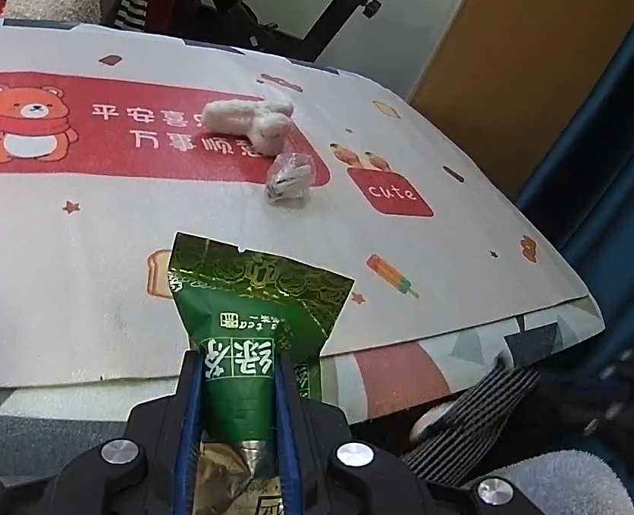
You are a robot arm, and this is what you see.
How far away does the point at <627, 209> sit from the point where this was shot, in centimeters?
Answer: Approximately 58.2 cm
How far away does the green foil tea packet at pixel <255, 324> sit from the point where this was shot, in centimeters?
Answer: Approximately 12.2 cm
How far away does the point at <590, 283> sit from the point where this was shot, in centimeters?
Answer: Approximately 62.5 cm
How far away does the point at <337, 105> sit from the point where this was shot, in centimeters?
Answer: Approximately 63.8 cm
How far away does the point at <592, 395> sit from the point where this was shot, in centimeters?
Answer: Approximately 19.7 cm
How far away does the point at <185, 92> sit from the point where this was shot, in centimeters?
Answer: Approximately 48.8 cm
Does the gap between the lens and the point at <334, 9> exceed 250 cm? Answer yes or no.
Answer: No
